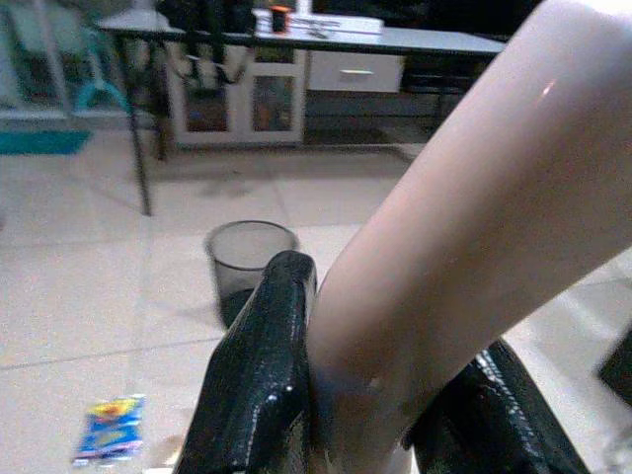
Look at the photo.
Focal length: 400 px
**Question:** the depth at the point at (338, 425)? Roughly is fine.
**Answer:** Depth: 0.06 m.

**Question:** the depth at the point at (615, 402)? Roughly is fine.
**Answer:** Depth: 0.95 m.

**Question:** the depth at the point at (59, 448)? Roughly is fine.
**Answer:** Depth: 0.78 m.

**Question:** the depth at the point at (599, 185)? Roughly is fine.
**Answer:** Depth: 0.06 m.

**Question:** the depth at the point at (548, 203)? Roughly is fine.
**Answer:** Depth: 0.06 m.

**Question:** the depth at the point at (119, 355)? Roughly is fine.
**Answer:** Depth: 0.96 m.

